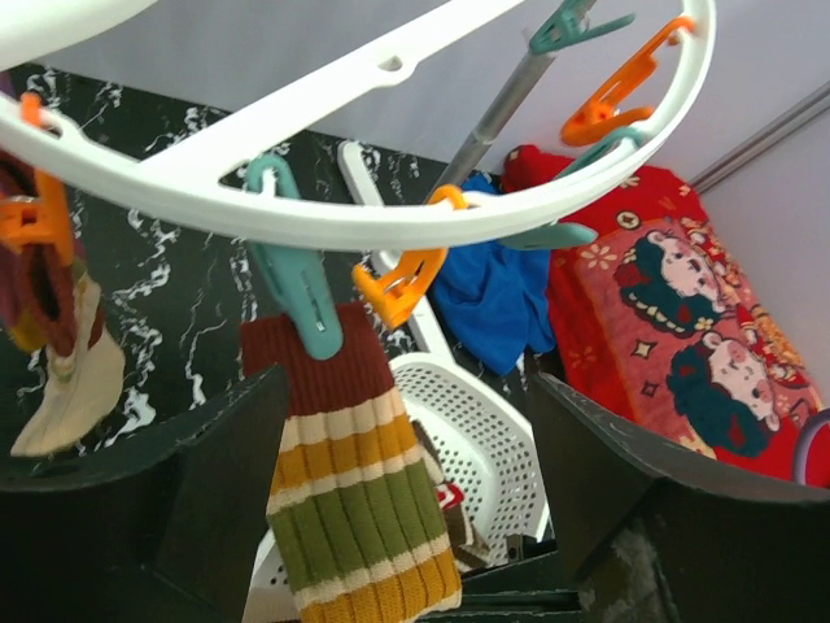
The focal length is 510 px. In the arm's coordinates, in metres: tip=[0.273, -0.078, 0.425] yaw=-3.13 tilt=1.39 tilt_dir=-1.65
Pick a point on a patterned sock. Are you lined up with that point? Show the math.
Patterned sock: pixel (355, 519)
Going straight down, the gripper lands at: (347, 428)
Error right in the picture: about 0.011 m
Error up in the picture: about -0.030 m
Picture right, in the arm's axes = (cos(yaw), sin(yaw)) = (cos(-3.13), sin(-3.13)) = (-1.000, -0.012)
Picture up, in the arm's axes = (-sin(yaw), cos(yaw)) = (0.012, -1.000)
Move = error right * picture right + error up * picture up = 0.011 * (-1.000, -0.012) + (-0.030) * (0.012, -1.000) = (-0.011, 0.030) m
New position = tip + move = (0.273, -0.078) + (-0.011, 0.030) = (0.262, -0.048) m
Length of the move = sqrt((-0.011)^2 + 0.030^2) = 0.032 m
Lined up (within 0.02 m)? 0.032 >= 0.02, so no
